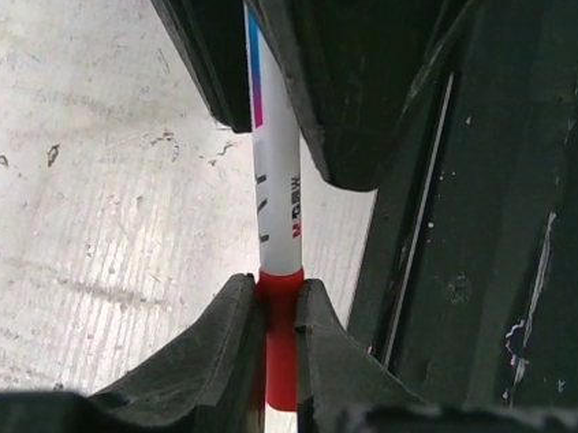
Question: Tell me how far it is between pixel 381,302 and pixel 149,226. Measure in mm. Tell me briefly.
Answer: Roughly 120 mm in a straight line.

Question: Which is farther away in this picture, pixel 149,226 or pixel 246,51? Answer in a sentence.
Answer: That would be pixel 149,226.

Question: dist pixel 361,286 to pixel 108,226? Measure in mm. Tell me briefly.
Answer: Roughly 126 mm.

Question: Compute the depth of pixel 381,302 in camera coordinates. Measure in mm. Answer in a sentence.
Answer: The camera is 294 mm from pixel 381,302.

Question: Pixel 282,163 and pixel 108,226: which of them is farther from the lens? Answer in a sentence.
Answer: I'd go with pixel 108,226.

